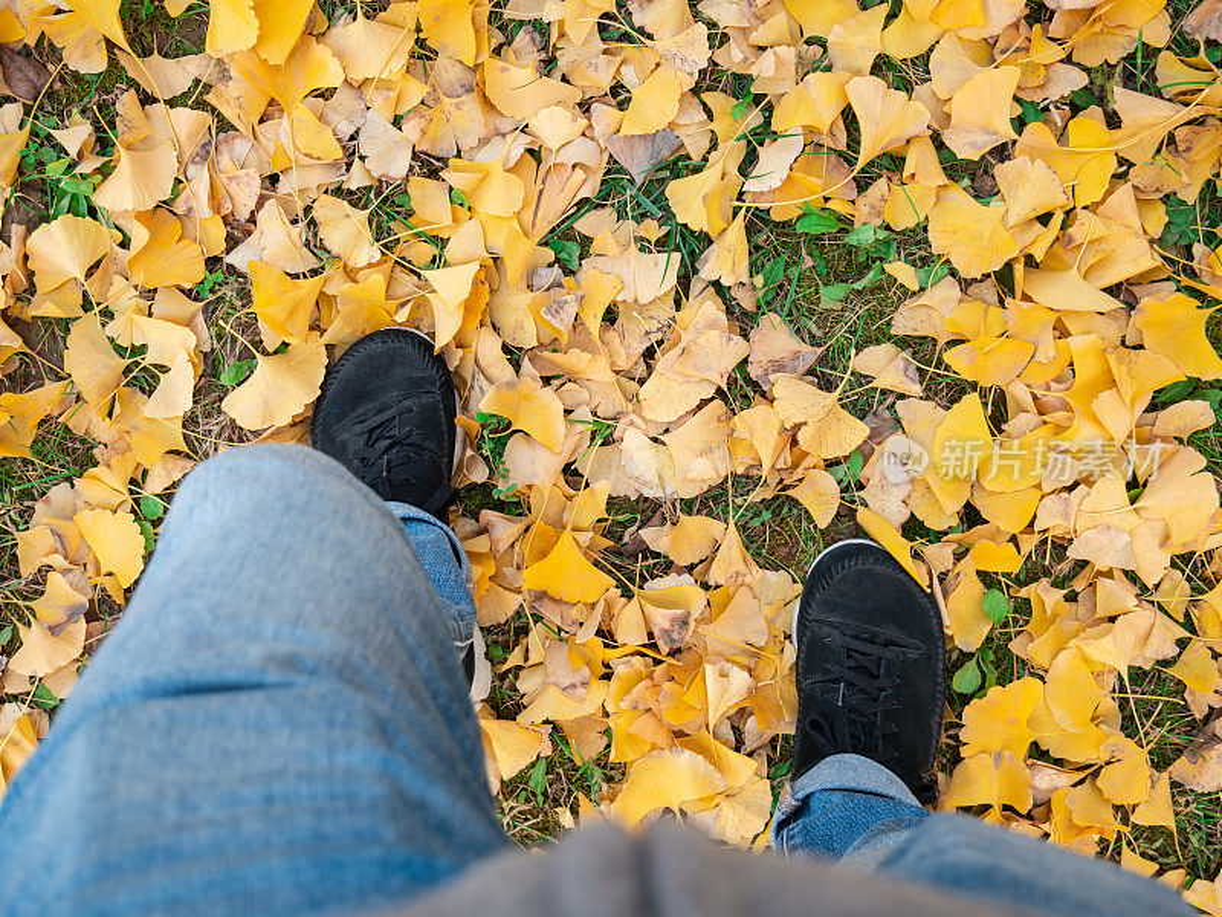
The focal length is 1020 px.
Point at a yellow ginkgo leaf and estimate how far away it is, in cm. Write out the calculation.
Pixel: (665, 784)
Opposite edges: (611, 804), (715, 767)
Span in the image = sqrt((715 - 611)^2 + (804 - 767)^2) = 110 px
True span: about 7.0 cm
Depth = focal length * true span / span in the image = 1020 * 7.0 / 110 = 64.9 cm
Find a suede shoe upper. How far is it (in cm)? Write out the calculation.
Pixel: (869, 665)
Opposite edges: (851, 543), (921, 800)
Span in the image = sqrt((921 - 851)^2 + (800 - 543)^2) = 266 px
True span: about 17.9 cm
Depth = focal length * true span / span in the image = 1020 * 17.9 / 266 = 68.6 cm
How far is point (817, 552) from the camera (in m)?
0.702
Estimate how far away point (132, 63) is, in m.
0.697
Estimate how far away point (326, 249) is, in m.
0.697
